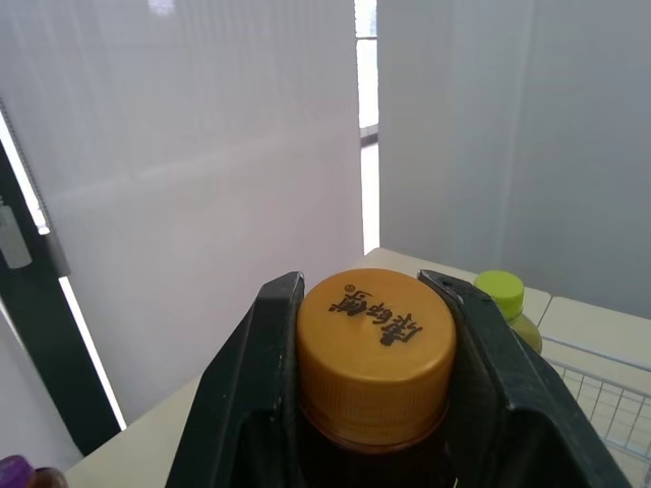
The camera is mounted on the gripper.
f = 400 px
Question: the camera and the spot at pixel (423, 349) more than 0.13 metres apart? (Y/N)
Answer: N

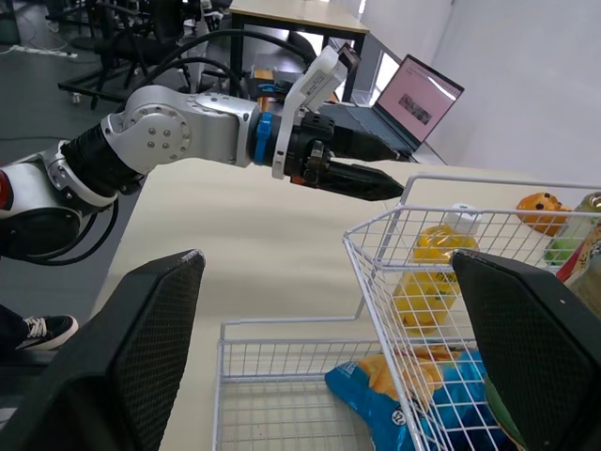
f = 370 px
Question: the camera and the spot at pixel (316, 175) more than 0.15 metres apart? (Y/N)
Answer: Y

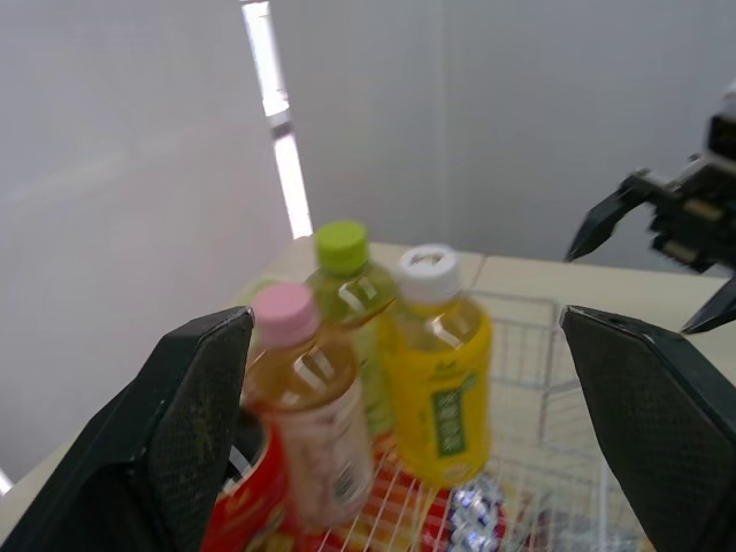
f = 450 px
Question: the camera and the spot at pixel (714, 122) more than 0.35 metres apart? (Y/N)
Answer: N

